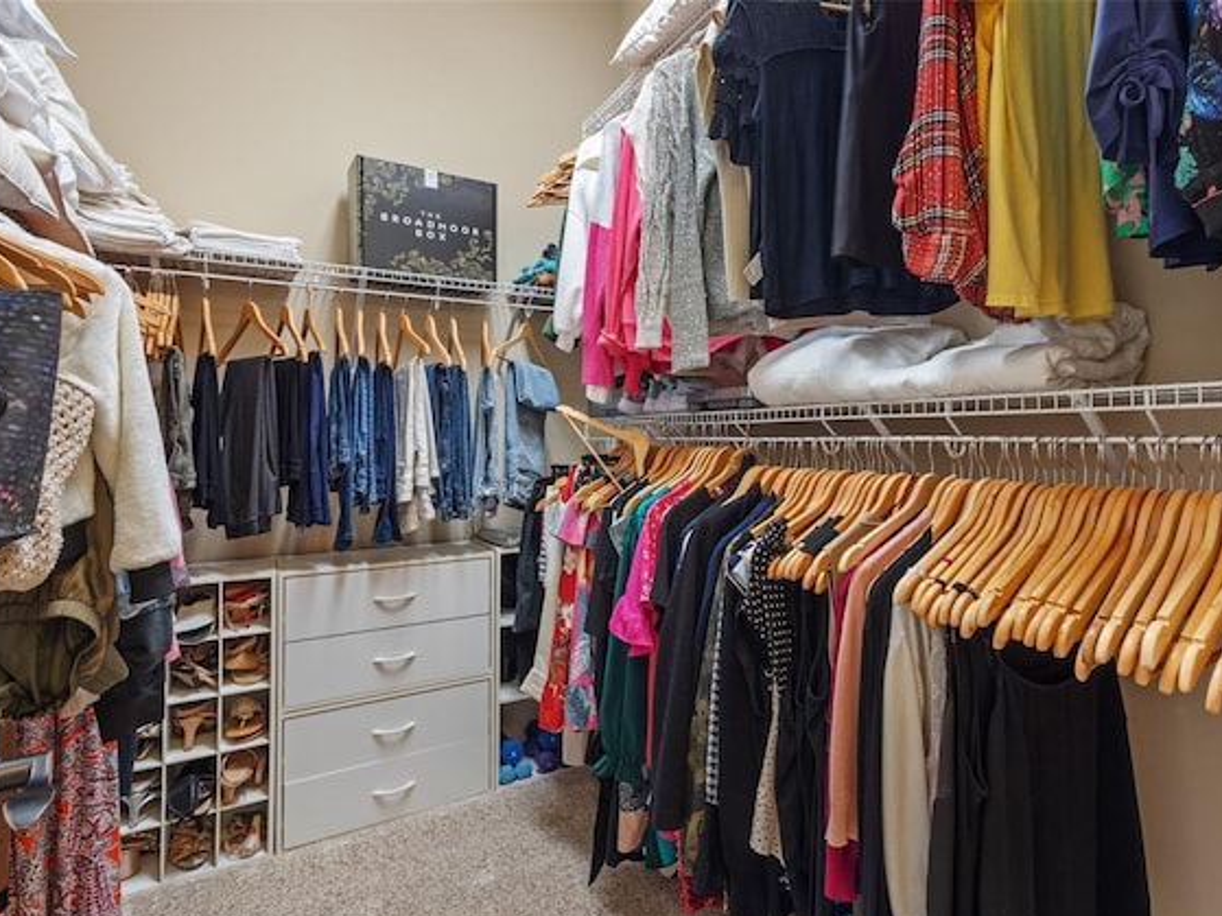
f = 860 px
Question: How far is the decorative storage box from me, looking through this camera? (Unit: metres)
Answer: About 2.31 m.

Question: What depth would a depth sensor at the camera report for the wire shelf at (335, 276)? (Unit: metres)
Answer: About 2.29 m.

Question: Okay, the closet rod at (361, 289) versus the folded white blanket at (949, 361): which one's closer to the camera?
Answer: The folded white blanket.

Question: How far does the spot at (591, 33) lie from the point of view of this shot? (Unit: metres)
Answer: About 2.76 m.

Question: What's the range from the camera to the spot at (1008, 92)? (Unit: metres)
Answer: About 1.07 m.

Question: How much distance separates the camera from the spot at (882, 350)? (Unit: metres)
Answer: About 1.42 m.

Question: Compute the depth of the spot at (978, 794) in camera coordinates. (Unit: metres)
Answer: About 1.06 m.

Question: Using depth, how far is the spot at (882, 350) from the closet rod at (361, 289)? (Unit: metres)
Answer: About 1.50 m.

